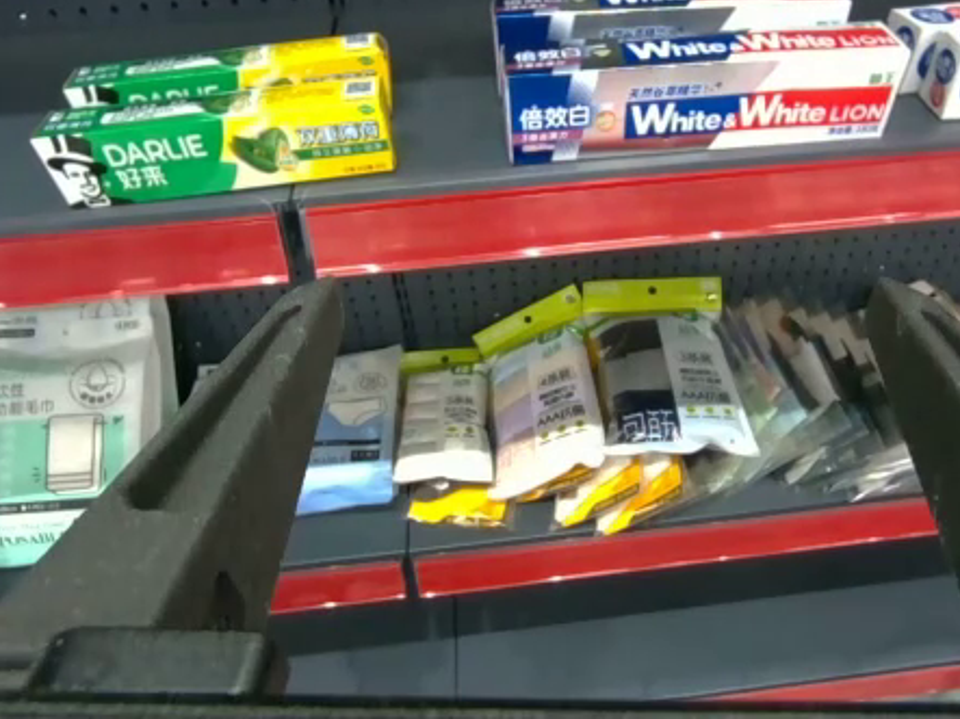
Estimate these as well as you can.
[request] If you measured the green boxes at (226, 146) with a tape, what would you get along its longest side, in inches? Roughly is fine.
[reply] 7 in.
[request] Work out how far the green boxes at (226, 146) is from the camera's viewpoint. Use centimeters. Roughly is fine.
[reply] 39 cm.
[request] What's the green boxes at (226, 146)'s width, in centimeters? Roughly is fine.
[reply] 5 cm.
